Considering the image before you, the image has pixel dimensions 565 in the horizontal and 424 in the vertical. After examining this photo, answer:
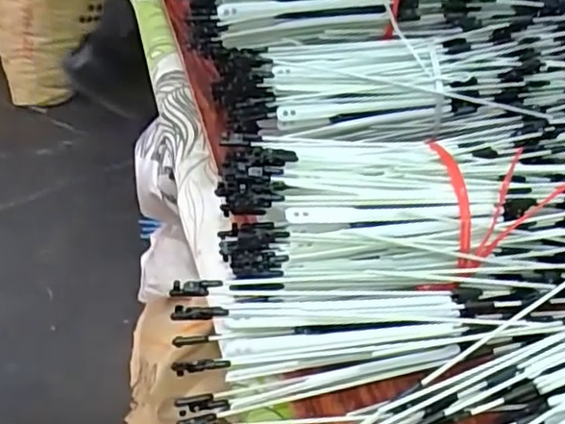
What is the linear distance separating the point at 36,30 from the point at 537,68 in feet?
6.64

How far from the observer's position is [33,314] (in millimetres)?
1519

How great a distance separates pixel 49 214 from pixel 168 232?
0.88 m

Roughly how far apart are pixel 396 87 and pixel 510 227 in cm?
16.5

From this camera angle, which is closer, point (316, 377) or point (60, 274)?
point (316, 377)

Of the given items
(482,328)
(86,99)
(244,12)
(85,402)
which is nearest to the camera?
(482,328)

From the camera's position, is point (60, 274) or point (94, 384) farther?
point (60, 274)

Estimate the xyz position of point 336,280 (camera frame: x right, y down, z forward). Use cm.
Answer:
(3.5, 4.4, 41.5)

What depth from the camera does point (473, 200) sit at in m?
0.42

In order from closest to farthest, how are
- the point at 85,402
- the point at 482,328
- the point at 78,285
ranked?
the point at 482,328 < the point at 85,402 < the point at 78,285

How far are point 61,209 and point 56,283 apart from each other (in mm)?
297

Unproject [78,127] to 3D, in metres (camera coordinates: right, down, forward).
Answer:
(-0.651, -0.272, 2.170)

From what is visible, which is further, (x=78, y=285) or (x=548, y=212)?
(x=78, y=285)

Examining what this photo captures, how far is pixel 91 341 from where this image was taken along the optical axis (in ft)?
4.62

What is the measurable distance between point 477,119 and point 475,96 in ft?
0.07

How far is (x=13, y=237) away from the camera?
1750 millimetres

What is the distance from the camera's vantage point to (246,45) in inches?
21.50

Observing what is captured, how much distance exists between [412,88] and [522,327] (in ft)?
0.75

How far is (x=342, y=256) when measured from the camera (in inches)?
16.37

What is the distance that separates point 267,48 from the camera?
1.782 feet

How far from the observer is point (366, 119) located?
532 millimetres

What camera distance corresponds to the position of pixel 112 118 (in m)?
2.13

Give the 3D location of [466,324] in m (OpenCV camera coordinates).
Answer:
(0.113, 0.069, 0.392)
